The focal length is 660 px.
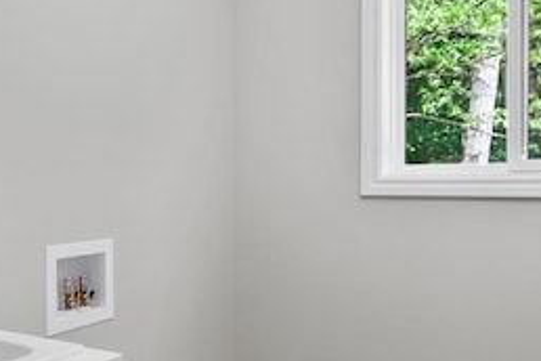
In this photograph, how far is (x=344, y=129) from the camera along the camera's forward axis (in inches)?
97.6

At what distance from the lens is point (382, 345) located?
2393 millimetres

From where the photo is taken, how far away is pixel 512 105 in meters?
2.34

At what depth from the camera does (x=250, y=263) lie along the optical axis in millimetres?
2637

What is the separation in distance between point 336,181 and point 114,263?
3.01 ft

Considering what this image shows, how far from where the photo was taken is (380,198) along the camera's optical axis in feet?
7.91

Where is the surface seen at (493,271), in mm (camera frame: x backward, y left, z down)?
(-2245, -713, 301)

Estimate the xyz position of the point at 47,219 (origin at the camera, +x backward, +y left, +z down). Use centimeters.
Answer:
(-174, 62, 11)

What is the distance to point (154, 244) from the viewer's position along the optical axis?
2171 millimetres

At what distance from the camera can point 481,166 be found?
238 centimetres

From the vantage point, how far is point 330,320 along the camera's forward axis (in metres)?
2.48

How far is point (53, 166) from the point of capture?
176 centimetres

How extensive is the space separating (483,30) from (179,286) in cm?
139

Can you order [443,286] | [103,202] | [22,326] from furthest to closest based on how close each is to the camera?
[443,286] → [103,202] → [22,326]

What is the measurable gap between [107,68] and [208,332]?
1.08m

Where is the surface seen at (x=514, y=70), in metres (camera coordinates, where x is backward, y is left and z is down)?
(-2.34, -0.80, -0.36)

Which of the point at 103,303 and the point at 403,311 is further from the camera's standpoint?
the point at 403,311

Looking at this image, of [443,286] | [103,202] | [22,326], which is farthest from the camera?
[443,286]

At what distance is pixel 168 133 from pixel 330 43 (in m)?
0.71

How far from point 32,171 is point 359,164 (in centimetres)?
121

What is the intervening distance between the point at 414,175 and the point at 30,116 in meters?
1.38

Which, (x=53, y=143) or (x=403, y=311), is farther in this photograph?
(x=403, y=311)

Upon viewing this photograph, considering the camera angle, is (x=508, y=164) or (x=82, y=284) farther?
(x=508, y=164)
